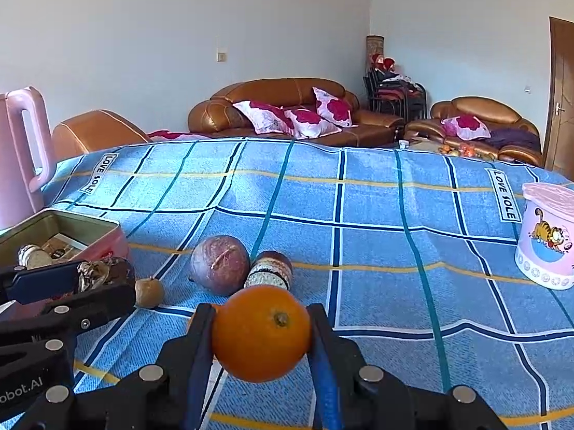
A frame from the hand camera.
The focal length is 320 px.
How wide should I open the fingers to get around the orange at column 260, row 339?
approx. 0.033 metres
